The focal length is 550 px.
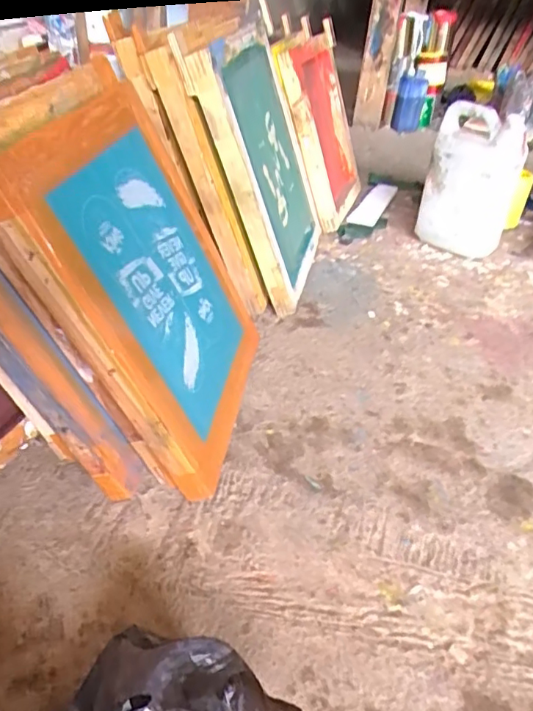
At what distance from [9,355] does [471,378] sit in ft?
2.337

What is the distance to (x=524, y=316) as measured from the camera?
1.077 m

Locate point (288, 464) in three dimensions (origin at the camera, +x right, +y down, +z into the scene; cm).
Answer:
(3.1, 15.3, 76.8)

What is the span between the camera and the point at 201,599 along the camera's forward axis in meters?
0.611

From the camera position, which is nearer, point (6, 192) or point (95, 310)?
point (6, 192)

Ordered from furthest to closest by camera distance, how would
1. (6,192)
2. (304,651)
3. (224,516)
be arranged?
(224,516) > (304,651) > (6,192)

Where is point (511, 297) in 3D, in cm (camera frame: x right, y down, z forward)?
(50.5, -11.9, 112.8)

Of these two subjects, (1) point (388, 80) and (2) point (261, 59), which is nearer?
(2) point (261, 59)

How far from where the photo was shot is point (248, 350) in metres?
0.911

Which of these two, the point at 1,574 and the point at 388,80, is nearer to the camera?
the point at 1,574

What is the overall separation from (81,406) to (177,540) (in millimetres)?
199

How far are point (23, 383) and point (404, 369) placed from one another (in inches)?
24.04

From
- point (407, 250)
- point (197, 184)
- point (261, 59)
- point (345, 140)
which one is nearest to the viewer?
point (197, 184)

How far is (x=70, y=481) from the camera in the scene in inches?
28.15

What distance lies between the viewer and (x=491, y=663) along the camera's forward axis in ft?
1.872

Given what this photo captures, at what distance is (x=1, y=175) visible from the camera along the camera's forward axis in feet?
1.631

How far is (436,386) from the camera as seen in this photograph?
90.8 cm

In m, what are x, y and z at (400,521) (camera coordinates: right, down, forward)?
(0.173, 0.215, 0.706)

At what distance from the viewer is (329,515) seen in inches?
28.00

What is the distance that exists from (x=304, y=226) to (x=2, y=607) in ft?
2.850

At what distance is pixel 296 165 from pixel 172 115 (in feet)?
1.144

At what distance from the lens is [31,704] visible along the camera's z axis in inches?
20.23

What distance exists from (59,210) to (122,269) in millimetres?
95
